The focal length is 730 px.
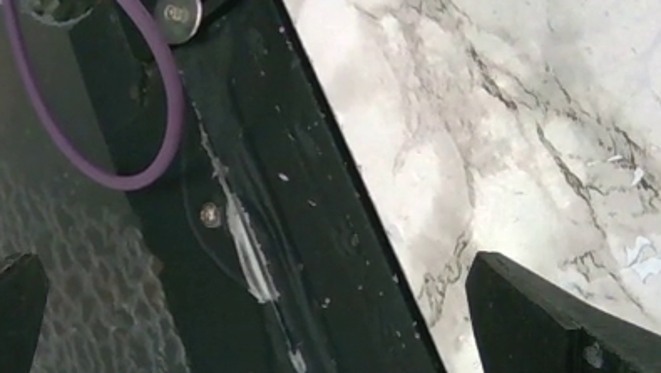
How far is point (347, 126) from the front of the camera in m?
0.318

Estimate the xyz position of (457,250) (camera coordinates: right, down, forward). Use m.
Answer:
(0.051, 0.026, 0.297)

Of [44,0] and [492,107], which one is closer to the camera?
[492,107]

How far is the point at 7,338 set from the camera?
0.126 meters

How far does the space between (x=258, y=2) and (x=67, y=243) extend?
17.9 centimetres

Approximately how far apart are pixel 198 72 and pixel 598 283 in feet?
0.672

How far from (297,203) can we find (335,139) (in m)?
0.035

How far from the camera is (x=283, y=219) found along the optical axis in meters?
0.337

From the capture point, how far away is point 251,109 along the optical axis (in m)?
0.343

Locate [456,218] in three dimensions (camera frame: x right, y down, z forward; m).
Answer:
(0.050, 0.013, 0.297)

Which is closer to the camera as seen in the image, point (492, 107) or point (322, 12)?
point (492, 107)

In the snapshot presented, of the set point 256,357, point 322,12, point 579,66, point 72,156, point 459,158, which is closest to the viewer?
point 579,66

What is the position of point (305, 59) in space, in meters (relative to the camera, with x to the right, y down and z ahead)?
(-0.012, -0.058, 0.329)

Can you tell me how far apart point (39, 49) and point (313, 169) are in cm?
19.5

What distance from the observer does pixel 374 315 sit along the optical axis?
31.7 centimetres

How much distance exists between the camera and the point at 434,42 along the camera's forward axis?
0.298 metres

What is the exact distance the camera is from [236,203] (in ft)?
1.136

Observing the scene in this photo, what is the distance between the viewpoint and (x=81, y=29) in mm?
391

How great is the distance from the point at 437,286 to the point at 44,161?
0.244 meters

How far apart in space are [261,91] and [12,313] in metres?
0.224

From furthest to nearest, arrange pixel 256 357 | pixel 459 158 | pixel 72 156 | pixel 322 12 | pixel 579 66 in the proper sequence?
pixel 72 156, pixel 256 357, pixel 322 12, pixel 459 158, pixel 579 66

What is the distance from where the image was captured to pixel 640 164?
0.263m

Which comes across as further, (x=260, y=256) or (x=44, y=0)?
(x=44, y=0)
